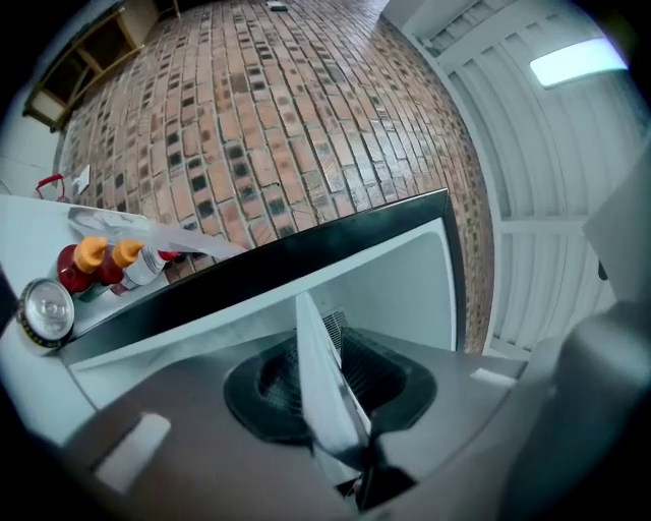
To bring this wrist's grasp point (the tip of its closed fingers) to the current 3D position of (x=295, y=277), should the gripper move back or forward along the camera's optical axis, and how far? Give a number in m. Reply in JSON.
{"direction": "back", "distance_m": 0.033}

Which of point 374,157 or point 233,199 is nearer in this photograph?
point 233,199

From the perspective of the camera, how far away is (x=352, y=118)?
1.397 ft

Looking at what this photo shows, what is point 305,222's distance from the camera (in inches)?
16.36

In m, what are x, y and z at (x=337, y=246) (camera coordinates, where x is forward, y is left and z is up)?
(0.082, -0.005, 0.005)

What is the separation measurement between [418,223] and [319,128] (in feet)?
1.604

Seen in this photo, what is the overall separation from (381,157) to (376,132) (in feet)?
0.338

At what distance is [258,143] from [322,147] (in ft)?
0.617

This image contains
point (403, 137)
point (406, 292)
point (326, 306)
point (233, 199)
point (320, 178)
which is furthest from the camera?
point (403, 137)

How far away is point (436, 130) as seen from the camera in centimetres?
55.7

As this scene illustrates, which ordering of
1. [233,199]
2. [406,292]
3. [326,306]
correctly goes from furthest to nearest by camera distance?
[233,199] → [326,306] → [406,292]

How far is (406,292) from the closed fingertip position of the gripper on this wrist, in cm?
10.2

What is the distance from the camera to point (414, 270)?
0.145 meters

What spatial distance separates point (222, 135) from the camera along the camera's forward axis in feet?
1.050

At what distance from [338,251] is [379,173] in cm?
51.1

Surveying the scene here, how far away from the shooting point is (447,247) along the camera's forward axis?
111mm

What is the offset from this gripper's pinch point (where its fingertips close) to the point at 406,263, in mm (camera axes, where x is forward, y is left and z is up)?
(42, -75, 46)

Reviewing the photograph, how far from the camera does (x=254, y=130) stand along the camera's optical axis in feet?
1.135

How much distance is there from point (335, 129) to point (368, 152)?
13.4 centimetres

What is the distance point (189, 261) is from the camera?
0.320 metres

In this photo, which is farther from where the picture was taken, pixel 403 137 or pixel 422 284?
pixel 403 137

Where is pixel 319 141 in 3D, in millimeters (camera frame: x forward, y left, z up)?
(405, 24, 347)

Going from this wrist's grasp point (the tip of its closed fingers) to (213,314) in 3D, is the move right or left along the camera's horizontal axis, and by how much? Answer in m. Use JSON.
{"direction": "left", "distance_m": 0.067}

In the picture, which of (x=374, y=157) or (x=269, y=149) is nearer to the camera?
(x=269, y=149)

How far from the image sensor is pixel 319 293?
0.297 metres

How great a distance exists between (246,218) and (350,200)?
0.301 meters

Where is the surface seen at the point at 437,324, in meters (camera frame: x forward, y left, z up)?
(0.136, -0.118, -0.074)
